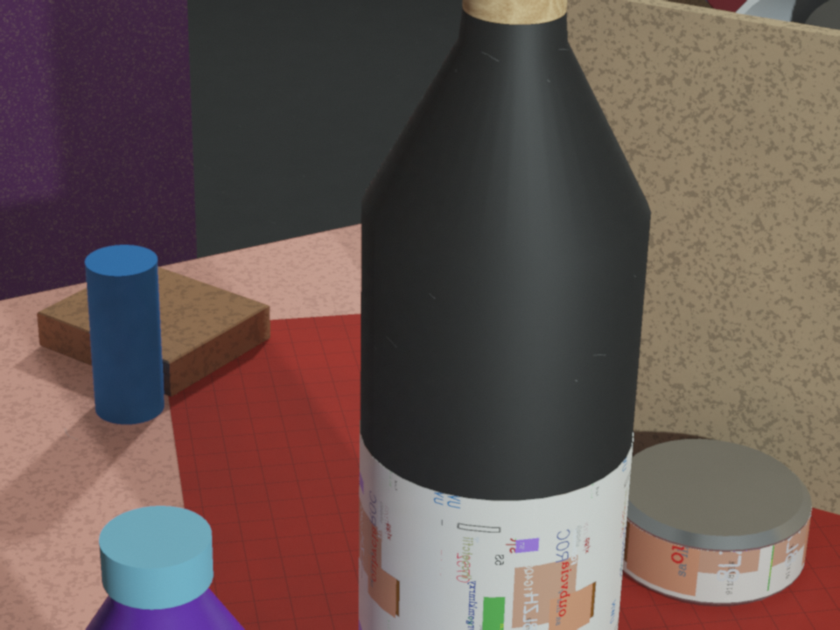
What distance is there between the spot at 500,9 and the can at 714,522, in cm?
Looks like 31.8 centimetres.
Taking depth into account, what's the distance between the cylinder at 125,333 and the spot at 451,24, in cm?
Straight line: 323.9 centimetres.
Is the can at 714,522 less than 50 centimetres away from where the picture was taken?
Nope.
